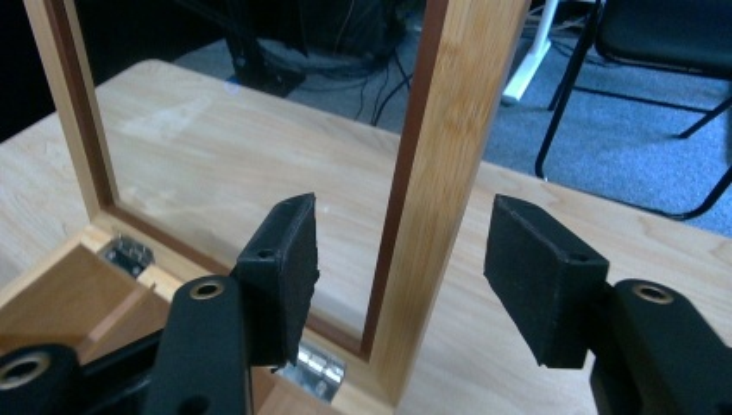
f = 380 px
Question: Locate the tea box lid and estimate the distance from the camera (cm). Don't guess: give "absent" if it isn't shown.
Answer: (441, 173), 11 cm

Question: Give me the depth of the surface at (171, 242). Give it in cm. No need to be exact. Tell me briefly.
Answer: The camera sees the surface at (171, 242) at a depth of 21 cm.

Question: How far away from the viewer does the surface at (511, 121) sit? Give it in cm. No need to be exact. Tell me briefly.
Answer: Measured from the camera, the surface at (511, 121) is 131 cm away.

